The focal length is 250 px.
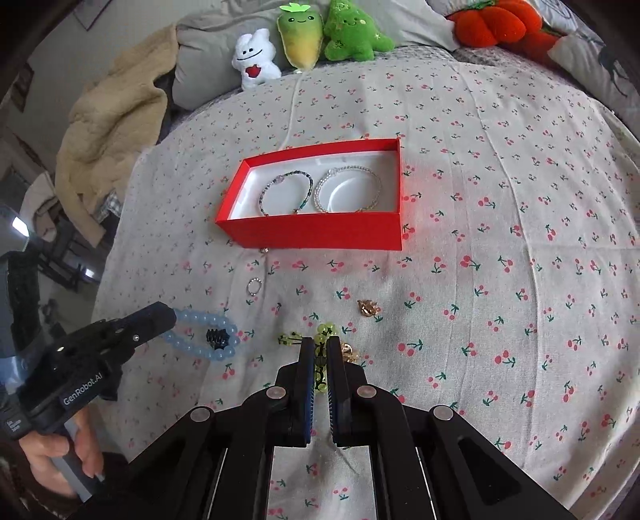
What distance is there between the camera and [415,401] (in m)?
0.157

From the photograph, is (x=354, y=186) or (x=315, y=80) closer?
(x=354, y=186)

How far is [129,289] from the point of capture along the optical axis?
33.4cm

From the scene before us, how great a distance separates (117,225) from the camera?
2.156 feet

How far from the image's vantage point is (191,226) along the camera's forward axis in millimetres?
321

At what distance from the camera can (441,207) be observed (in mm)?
216

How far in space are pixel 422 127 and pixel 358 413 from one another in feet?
1.110

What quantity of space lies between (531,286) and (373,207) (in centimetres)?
15.7

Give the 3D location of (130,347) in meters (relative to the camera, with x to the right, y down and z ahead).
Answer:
(-0.131, 0.045, 0.127)

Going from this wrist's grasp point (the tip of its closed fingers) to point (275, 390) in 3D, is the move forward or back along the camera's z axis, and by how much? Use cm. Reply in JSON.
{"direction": "back", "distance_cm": 5.2}

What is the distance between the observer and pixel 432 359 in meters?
0.165

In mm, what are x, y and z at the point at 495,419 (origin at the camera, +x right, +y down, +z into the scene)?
(128, 102, 127)

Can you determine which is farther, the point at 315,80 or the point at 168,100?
the point at 168,100

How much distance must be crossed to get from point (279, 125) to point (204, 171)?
15.5 cm

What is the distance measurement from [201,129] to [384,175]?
1.468ft

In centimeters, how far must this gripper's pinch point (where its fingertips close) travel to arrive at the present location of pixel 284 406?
5.8

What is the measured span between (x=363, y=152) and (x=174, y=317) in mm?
227

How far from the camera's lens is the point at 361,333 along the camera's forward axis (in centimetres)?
19.6

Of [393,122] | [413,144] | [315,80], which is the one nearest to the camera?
[413,144]

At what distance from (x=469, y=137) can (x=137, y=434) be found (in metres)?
0.584

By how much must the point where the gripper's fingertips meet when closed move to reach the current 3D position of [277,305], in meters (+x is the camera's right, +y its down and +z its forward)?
(-0.043, -0.013, 0.101)

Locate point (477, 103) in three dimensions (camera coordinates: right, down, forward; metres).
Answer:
(0.232, -0.266, 0.239)

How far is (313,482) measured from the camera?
144mm

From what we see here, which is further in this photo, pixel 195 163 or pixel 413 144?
pixel 195 163

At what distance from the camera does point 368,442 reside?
62 mm

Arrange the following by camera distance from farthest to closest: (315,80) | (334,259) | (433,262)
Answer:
(315,80) → (334,259) → (433,262)

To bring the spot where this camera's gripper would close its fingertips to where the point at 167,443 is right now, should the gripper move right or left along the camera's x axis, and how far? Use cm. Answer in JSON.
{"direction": "left", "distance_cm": 4.4}
